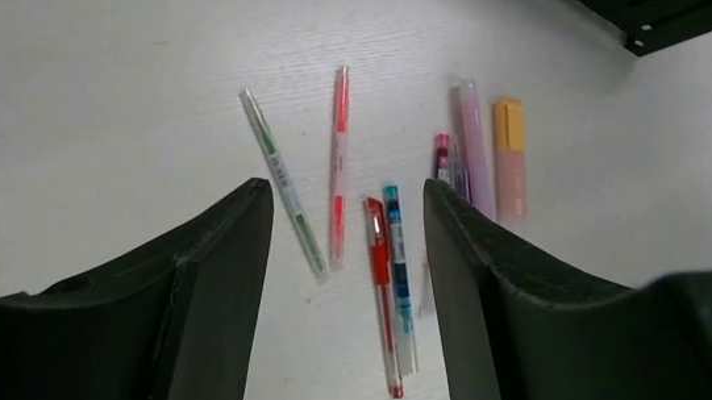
Looking down the gripper's axis, the fingertips are behind the green pen at (282, 182) by 126 millimetres.
Relative to the fingertips, the closer of the orange highlighter at (509, 158) and the pink pen at (338, 145) is the pink pen.
Measured sideways from the fingers, the position of the purple highlighter at (475, 145) is 94 millimetres right.
The red pen at (382, 290) is located 258 millimetres from the end effector's fingertips.
For the fingertips to be even with the purple highlighter at (475, 145), the arm must advance 171 millimetres.
